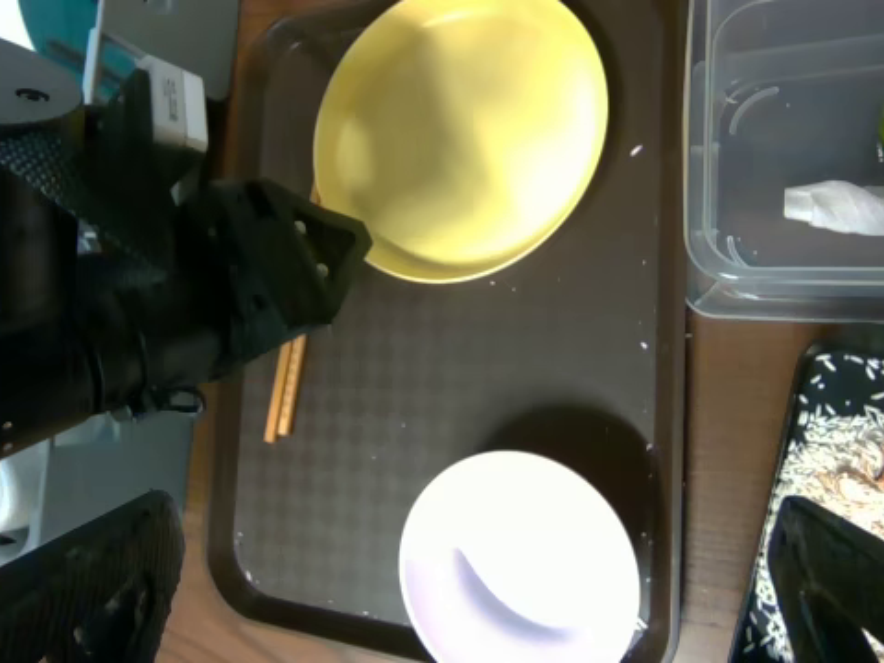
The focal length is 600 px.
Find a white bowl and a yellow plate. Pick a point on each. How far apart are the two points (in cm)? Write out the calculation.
White bowl: at (520, 582), depth ≈ 32.3 cm
Yellow plate: at (463, 116), depth ≈ 36.6 cm
Difference in the image plane ≈ 26.9 cm
Depth difference = 36.6 - 32.3 = 4.3 cm
Total distance = sqrt(difference in the image plane^2 + depth difference^2) = sqrt(26.9^2 + 4.3^2) = 27.2 cm
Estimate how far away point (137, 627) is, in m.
0.085
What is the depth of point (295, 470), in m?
0.388
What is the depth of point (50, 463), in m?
0.339
